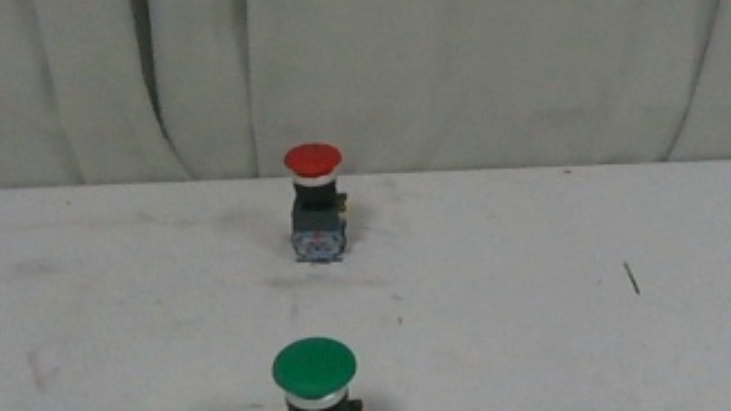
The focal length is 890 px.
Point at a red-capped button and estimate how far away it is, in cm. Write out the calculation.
Pixel: (309, 161)
Opposite edges: (285, 159), (341, 159)
Span in pixels = 341 − 285 = 56 px
Actual span ≈ 3.7 cm
Distance = focal length × actual span ÷ span in pixels = 890 × 3.7 ÷ 56 = 58.8 cm
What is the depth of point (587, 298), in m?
0.569
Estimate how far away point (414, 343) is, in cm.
53.5
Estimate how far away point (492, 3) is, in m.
0.631
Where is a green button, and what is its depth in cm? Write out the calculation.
Pixel: (314, 367)
Opposite edges: (274, 368), (354, 368)
Span in pixels = 354 − 274 = 80 px
Actual span ≈ 3.6 cm
Distance = focal length × actual span ÷ span in pixels = 890 × 3.6 ÷ 80 = 40.0 cm
